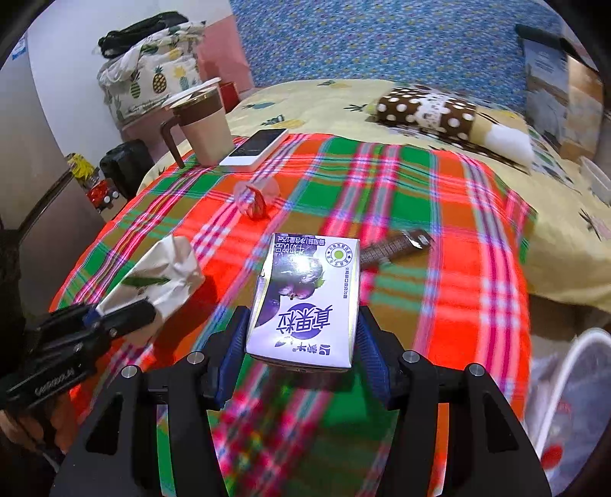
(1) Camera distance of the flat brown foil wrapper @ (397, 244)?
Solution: 201 millimetres.
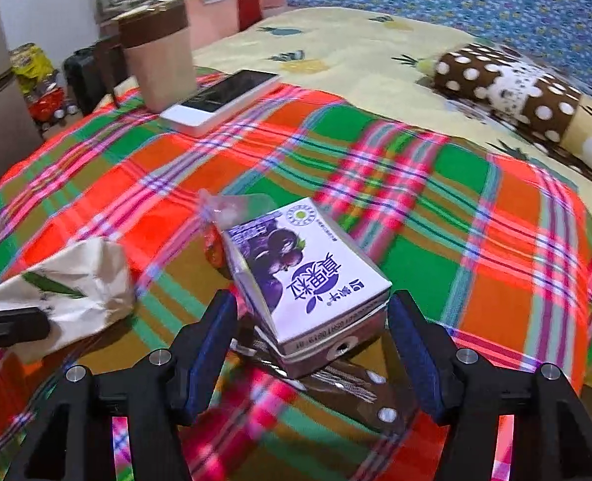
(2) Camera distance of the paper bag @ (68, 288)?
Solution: 129 millimetres.
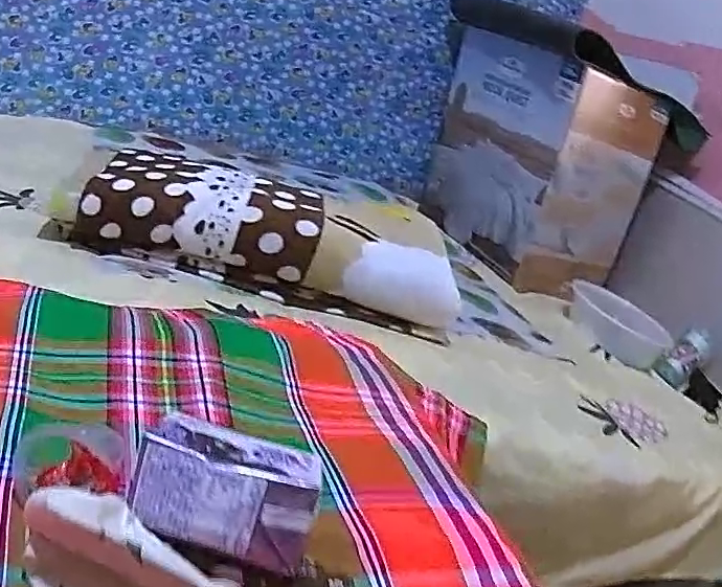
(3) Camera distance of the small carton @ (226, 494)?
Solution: 220 millimetres.
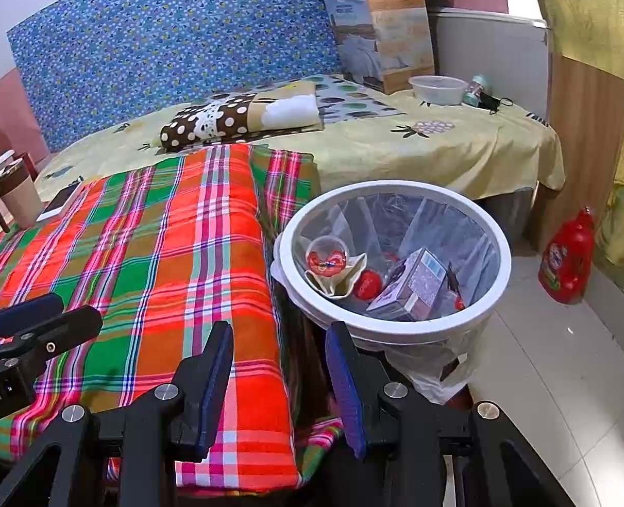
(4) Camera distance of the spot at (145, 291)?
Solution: 290 millimetres.
